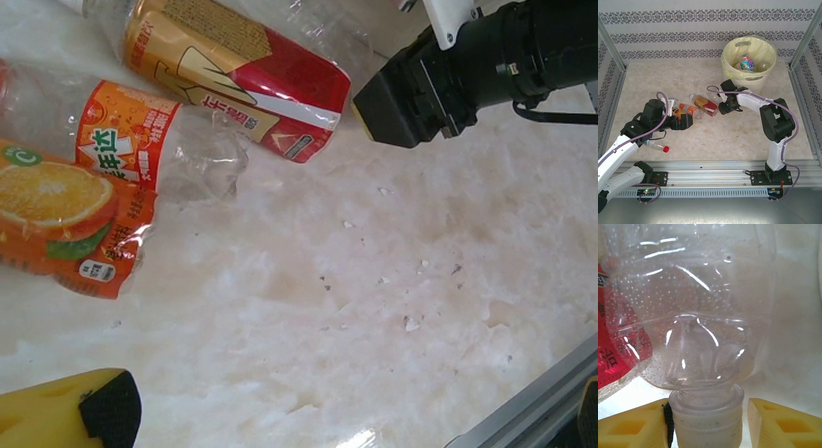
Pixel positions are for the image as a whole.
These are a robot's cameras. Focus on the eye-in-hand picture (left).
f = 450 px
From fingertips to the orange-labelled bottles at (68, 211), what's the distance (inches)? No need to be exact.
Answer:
7in
